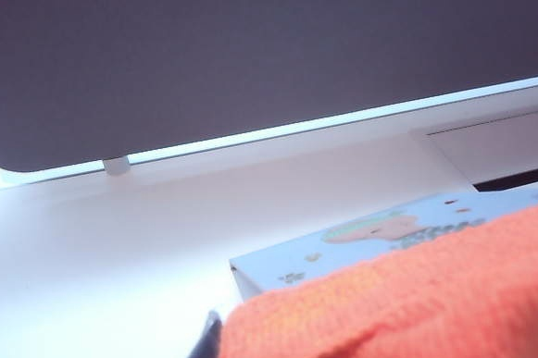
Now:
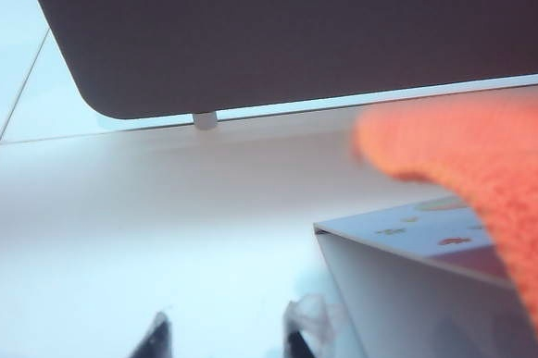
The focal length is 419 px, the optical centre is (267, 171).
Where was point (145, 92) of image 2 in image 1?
[48, 142]
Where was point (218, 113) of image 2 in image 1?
[129, 157]
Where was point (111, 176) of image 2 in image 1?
[16, 233]
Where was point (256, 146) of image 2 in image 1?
[171, 186]
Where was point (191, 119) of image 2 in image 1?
[101, 166]
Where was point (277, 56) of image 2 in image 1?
[182, 98]
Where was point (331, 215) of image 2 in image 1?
[246, 248]
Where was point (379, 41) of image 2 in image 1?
[277, 78]
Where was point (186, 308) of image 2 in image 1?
out of view
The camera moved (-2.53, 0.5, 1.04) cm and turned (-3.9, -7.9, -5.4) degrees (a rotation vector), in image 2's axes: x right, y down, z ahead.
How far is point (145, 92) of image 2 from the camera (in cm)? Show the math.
Match in image 1: (48, 142)
Lens distortion: small
Corrected for the turn = (48, 142) rotated by (3.9, 7.9, 5.4) degrees = (120, 99)
Disparity in x = 120 - 145 = -25 px
Pixels from centre = 120 - 267 = -147 px
Depth = (focal length * move right - pixels from centre * move ahead) / disparity = (419 * (-2.53) - (-147) * 1.04) / (-25) = (-1060.07 - (-152.88)) / (-25) = -907.19 / (-25) = 36.3 cm
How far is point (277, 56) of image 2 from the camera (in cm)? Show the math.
Match in image 1: (182, 98)
Lens distortion: small
Corrected for the turn = (182, 98) rotated by (3.9, 7.9, 5.4) degrees = (249, 65)
Disparity in x = 249 - 277 = -28 px
Pixels from centre = 249 - 267 = -18 px
Depth = (focal length * move right - pixels from centre * move ahead) / disparity = (419 * (-2.53) - (-18) * 1.04) / (-28) = (-1060.07 - (-18.72)) / (-28) = -1041.35 / (-28) = 37.2 cm
